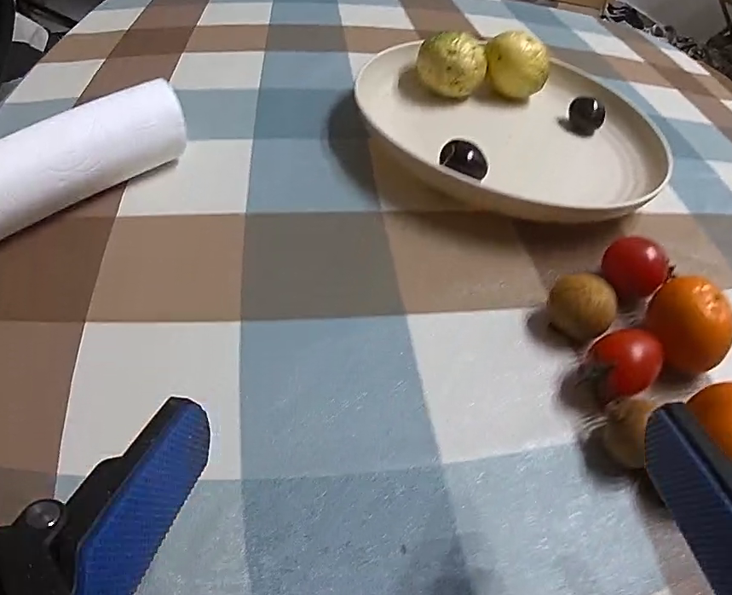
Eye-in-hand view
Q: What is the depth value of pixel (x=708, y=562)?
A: 0.071 m
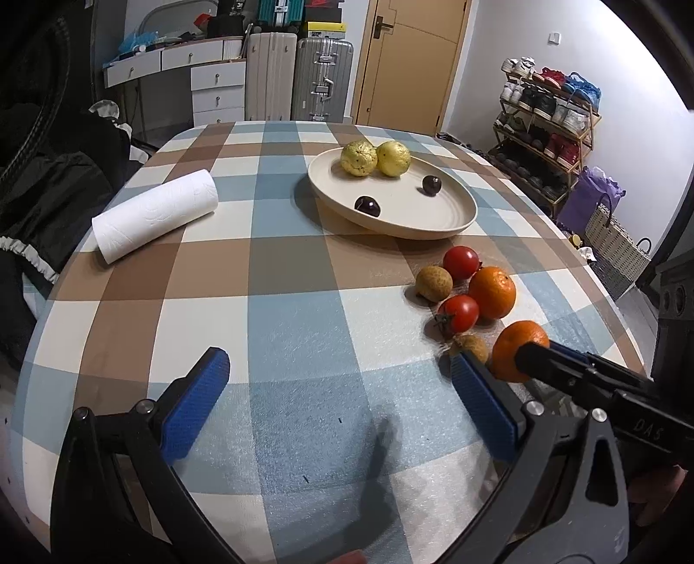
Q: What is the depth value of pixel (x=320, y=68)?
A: 1.255 m
